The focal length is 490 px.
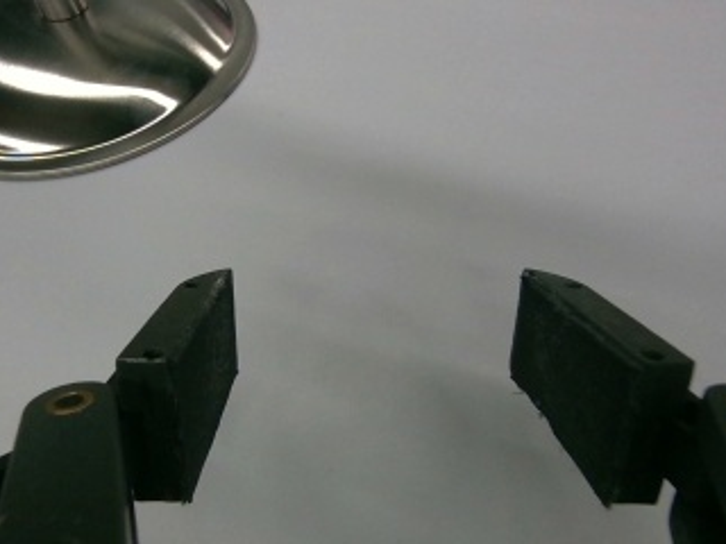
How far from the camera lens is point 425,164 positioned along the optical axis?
6.48 inches

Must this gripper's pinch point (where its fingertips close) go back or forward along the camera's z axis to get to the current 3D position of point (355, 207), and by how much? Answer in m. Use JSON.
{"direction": "forward", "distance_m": 0.042}

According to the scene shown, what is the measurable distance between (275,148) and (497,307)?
91mm

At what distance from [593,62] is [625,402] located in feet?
0.553

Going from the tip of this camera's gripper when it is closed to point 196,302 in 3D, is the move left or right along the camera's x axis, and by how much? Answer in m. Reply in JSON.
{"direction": "left", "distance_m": 0.028}

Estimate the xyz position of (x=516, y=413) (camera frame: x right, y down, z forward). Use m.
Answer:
(0.036, 0.034, 0.120)

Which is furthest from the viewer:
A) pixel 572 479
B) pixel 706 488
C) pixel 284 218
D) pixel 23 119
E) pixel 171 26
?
pixel 171 26

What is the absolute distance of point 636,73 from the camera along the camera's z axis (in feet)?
0.620

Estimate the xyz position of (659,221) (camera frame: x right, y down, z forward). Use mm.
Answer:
(88, -15, 152)

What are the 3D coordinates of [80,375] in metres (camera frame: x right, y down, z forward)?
(-0.074, 0.027, 0.124)

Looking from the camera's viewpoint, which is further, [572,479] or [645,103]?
[645,103]

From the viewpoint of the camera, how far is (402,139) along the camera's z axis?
17.1 cm

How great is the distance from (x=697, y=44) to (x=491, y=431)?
0.180 meters

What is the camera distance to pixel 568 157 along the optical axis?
16.6cm

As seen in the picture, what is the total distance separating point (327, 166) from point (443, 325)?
67mm

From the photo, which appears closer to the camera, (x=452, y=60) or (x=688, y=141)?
(x=688, y=141)

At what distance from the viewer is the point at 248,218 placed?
5.99 inches

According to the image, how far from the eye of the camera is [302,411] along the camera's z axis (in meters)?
0.120

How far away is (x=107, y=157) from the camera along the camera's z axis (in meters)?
0.165

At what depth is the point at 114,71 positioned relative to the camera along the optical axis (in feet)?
0.597

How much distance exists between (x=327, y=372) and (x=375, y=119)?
0.315 ft

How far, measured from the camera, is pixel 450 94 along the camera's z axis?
0.602ft

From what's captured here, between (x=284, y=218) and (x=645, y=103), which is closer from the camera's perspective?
(x=284, y=218)

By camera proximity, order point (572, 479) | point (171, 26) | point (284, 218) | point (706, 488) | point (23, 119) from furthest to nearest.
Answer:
point (171, 26) > point (23, 119) > point (284, 218) > point (572, 479) > point (706, 488)

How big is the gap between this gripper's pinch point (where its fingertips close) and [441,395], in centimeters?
3.1

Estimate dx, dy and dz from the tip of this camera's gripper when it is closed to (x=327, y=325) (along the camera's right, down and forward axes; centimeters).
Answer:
(-1.1, 0.8, 2.0)

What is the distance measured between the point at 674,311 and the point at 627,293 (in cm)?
1.2
